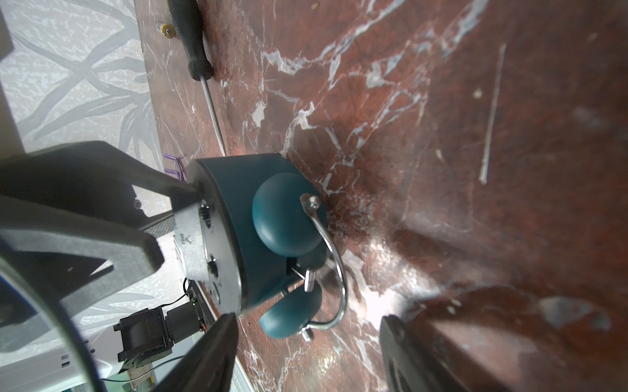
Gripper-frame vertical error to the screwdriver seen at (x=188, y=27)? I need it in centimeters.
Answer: 12.7 centimeters up
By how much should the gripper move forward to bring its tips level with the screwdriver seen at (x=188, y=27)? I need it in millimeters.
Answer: 176 millimeters
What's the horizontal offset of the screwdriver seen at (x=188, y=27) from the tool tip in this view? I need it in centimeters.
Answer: 10.8 centimeters to the left
